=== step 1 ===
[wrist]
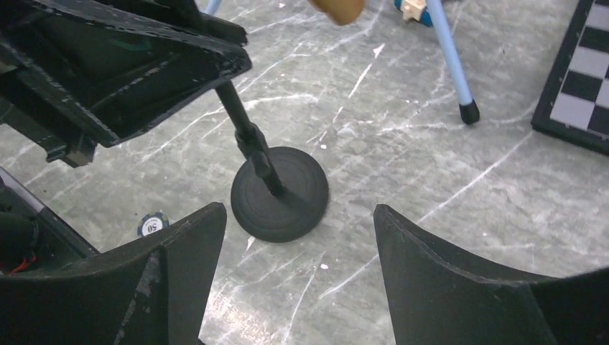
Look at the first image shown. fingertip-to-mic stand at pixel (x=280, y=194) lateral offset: 2.9 cm to the left
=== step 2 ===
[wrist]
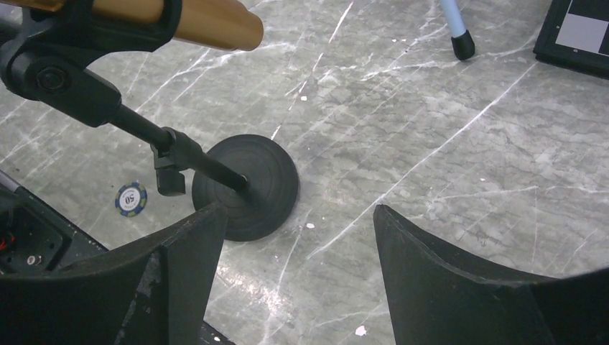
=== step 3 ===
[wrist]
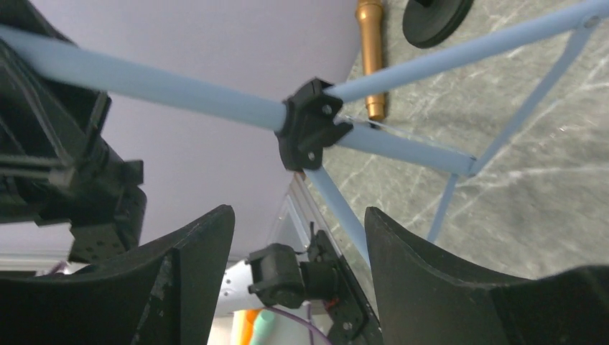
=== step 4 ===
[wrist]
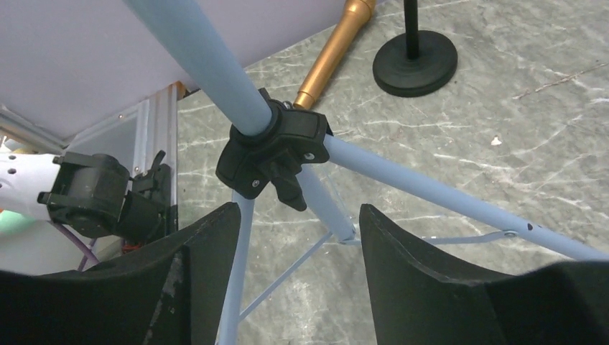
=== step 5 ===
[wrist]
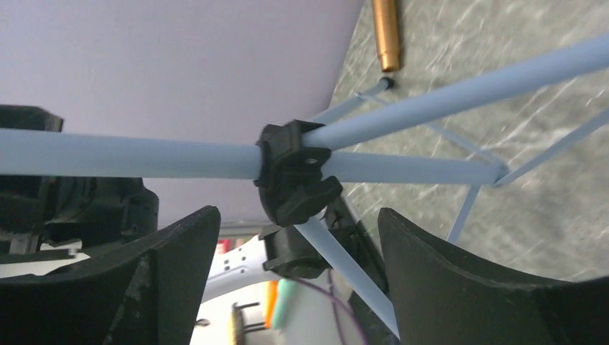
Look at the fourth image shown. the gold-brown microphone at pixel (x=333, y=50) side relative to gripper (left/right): right
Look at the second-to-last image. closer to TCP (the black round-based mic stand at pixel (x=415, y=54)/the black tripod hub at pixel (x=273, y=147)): the black tripod hub
